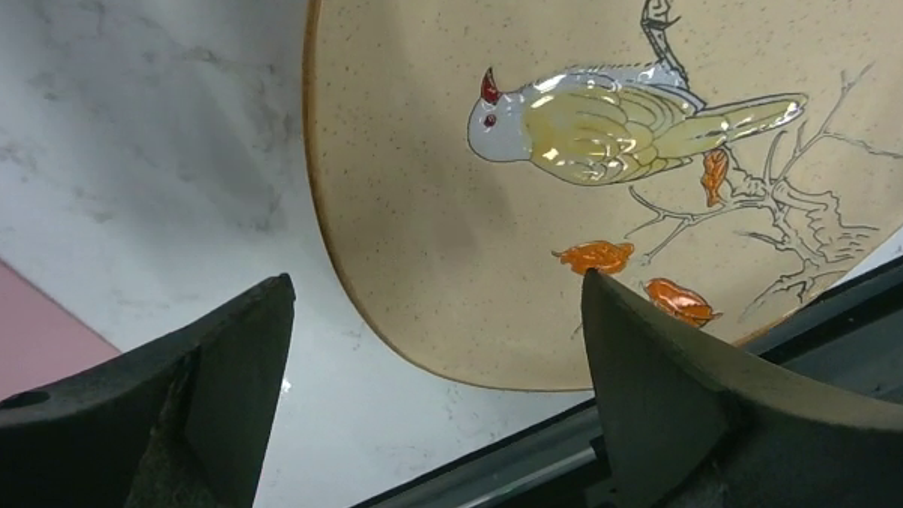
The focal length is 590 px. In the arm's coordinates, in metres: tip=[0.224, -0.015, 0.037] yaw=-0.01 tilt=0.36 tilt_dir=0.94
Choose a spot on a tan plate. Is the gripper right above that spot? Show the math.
Tan plate: at (688, 120)
Going straight down, the gripper lands at: (425, 254)
Error right in the picture: about 0.079 m
Error up in the picture: about 0.027 m
Picture right, in the arm's axes = (cos(yaw), sin(yaw)) = (cos(-0.01), sin(-0.01)) = (1.000, -0.010)
Picture up, in the arm's axes = (-sin(yaw), cos(yaw)) = (0.010, 1.000)
Move = error right * picture right + error up * picture up = 0.079 * (1.000, -0.010) + 0.027 * (0.010, 1.000) = (0.079, 0.026) m
New position = tip + move = (0.224, -0.015) + (0.079, 0.026) = (0.303, 0.011) m
Length of the move = sqrt(0.079^2 + 0.026^2) = 0.083 m
Lined up (within 0.02 m)? 0.083 >= 0.02, so no
